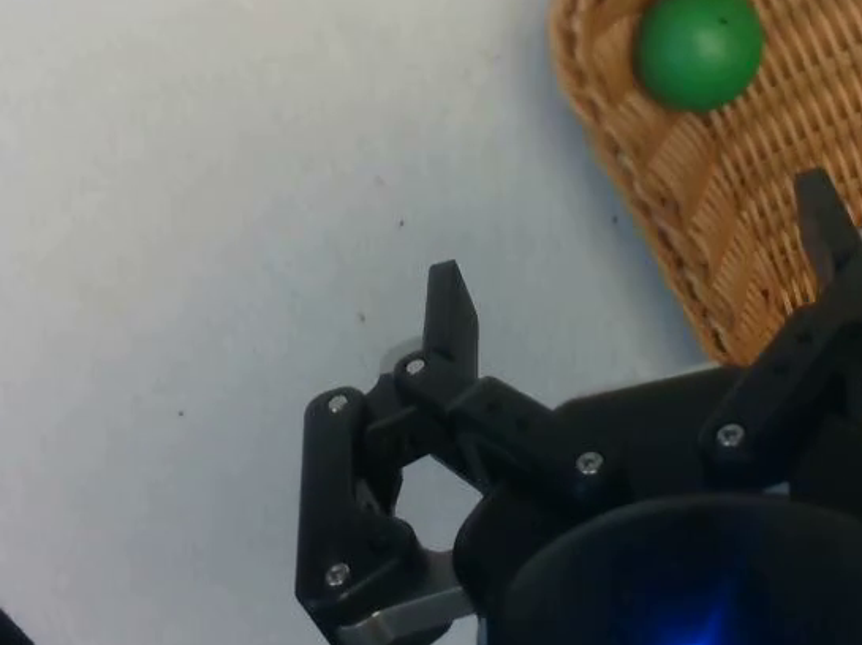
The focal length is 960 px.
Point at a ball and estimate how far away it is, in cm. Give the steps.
Location: (701, 37)
Opposite edges: (638, 34), (761, 57)
Apparent size = sqrt((761 - 638)^2 + (57 - 34)^2) = 125 px
True size ≈ 4.6 cm
Depth = focal length * true size / apparent size = 960 * 4.6 / 125 = 35.3 cm
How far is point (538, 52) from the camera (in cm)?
37.1
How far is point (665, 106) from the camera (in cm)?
35.9
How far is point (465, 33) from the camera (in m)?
0.369
